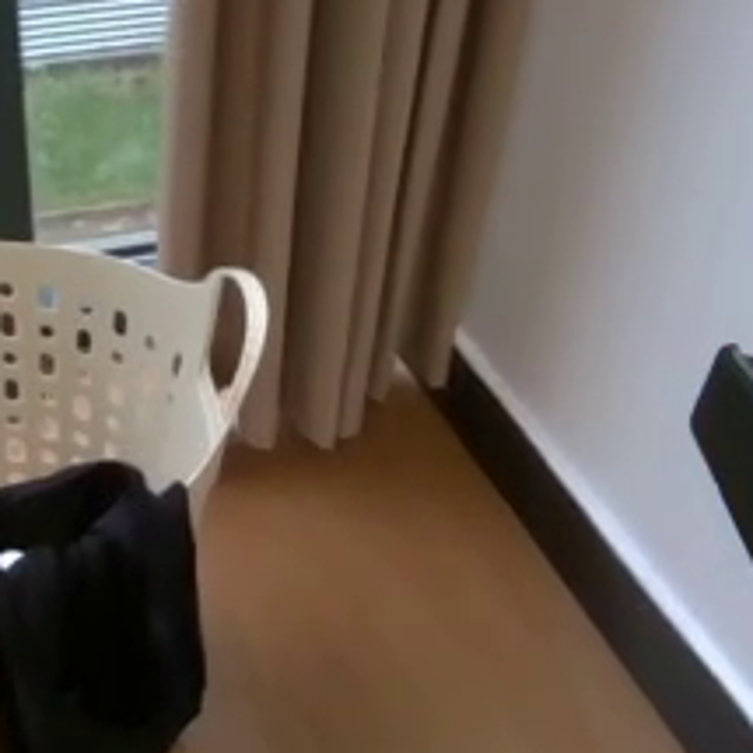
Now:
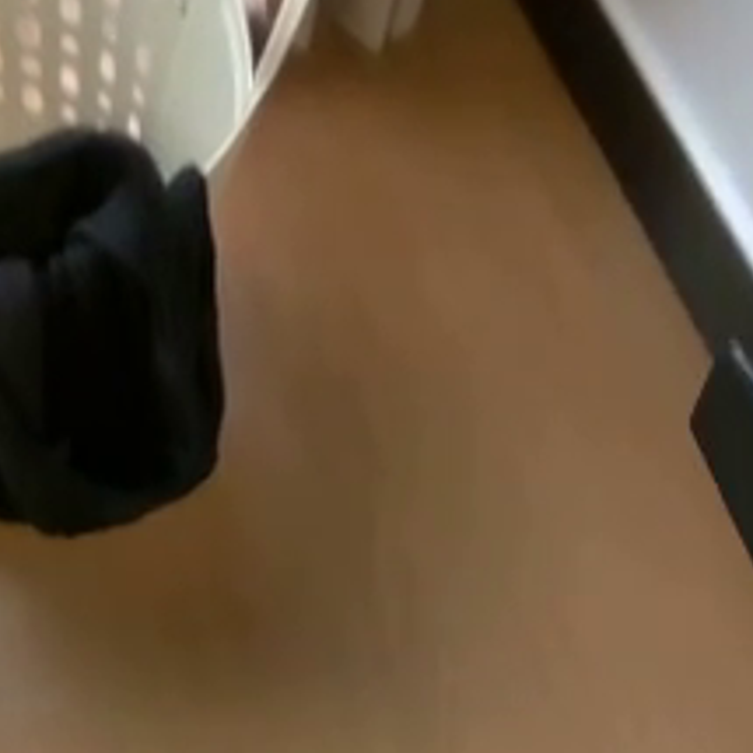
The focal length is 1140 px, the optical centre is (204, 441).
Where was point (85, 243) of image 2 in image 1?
[96, 534]
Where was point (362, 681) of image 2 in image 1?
out of view
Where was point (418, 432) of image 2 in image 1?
[385, 752]
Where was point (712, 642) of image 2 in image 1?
out of view
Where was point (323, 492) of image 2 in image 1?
out of view
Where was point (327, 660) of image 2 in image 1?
out of view
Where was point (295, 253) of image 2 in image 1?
[269, 609]
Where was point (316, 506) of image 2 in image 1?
out of view
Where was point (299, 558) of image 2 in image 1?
out of view
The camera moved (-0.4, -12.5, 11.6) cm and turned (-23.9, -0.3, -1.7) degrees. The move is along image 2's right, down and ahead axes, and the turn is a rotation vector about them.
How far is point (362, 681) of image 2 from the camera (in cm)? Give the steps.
In image 1: out of view, so can't triangulate
Depth by eye ≈ 71.3 cm
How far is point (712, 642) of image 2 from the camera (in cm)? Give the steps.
In image 1: out of view, so can't triangulate
Depth by eye ≈ 73.1 cm
